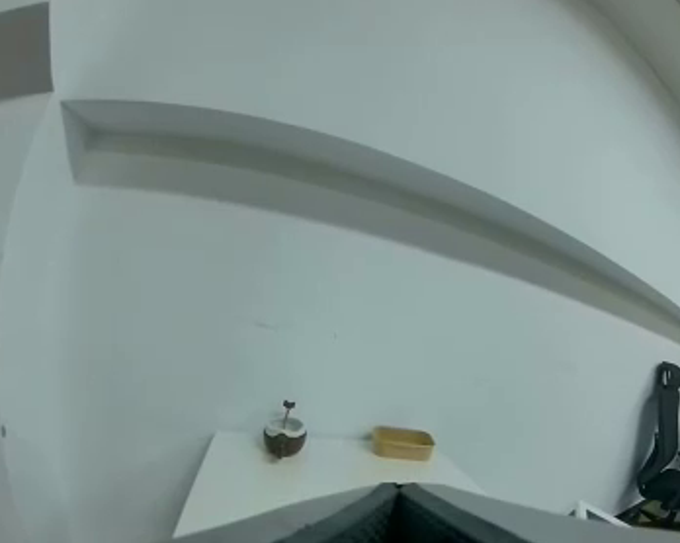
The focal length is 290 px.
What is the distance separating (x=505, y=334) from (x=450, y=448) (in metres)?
0.452

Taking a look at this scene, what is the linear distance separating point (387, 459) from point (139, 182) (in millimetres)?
997

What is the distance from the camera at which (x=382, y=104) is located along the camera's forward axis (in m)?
0.742

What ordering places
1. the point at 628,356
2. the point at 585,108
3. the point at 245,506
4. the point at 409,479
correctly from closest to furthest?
1. the point at 245,506
2. the point at 409,479
3. the point at 585,108
4. the point at 628,356

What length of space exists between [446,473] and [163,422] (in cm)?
77.5

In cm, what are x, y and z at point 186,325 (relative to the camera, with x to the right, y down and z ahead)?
(-40.0, 12.5, 73.6)

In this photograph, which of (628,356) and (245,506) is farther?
(628,356)

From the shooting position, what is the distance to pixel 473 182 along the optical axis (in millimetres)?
773

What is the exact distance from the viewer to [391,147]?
732 millimetres

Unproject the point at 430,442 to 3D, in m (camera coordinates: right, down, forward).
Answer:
(0.248, 0.480, 0.710)

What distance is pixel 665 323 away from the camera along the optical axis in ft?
4.023

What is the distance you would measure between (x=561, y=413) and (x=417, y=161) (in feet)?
3.894

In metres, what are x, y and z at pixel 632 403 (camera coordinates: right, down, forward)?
(1.694, 0.694, 1.086)

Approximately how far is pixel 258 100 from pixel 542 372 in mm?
1287

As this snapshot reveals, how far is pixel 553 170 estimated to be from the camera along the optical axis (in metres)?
0.861

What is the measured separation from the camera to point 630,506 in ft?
3.531

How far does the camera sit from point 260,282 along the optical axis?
78.4 cm

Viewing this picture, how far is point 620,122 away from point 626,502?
251.4cm

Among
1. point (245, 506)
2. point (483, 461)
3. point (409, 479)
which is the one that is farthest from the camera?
point (483, 461)

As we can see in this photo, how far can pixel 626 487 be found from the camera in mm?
1057

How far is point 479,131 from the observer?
80.3cm

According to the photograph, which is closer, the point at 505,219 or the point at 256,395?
the point at 256,395

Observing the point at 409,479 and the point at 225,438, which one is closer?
the point at 409,479
